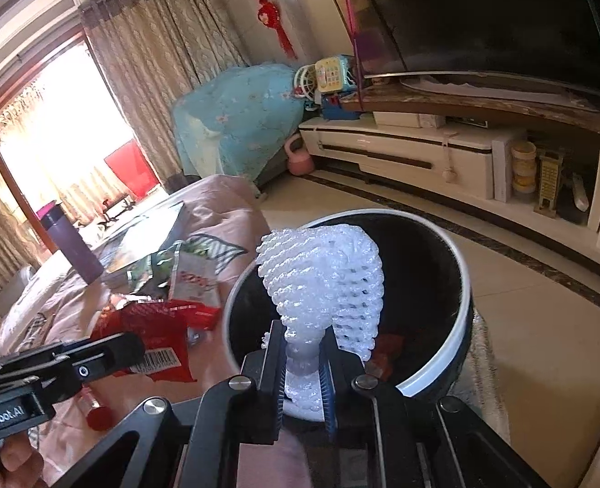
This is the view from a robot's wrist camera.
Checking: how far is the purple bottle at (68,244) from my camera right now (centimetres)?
43.0 cm
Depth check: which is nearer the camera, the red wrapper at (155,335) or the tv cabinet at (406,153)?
the red wrapper
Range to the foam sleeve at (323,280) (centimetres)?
12.5 cm
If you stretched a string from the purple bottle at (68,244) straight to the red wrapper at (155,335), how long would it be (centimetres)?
45.9 cm
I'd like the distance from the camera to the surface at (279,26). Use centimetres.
127.5 cm
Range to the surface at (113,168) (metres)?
2.494 m
